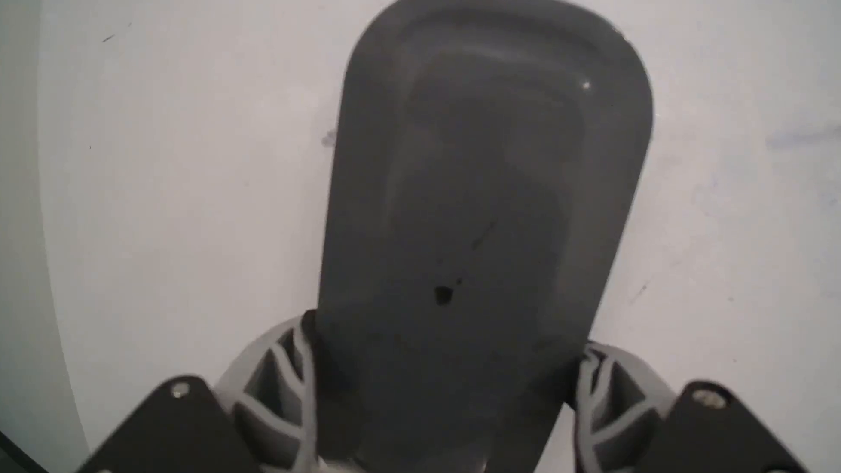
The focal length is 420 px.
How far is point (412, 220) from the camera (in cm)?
8.8
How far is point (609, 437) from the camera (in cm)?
7.0
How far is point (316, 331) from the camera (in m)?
0.099
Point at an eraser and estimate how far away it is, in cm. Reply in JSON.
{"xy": [485, 224], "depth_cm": 8.7}
